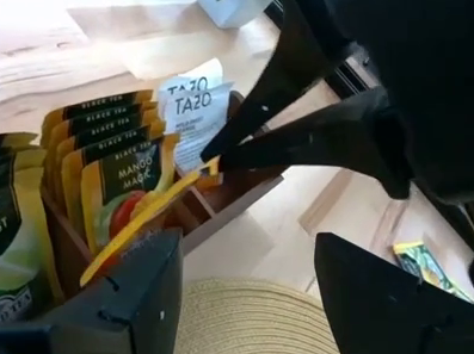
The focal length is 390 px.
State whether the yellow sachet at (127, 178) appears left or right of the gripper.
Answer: left
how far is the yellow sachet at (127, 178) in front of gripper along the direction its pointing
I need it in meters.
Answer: 0.082 metres
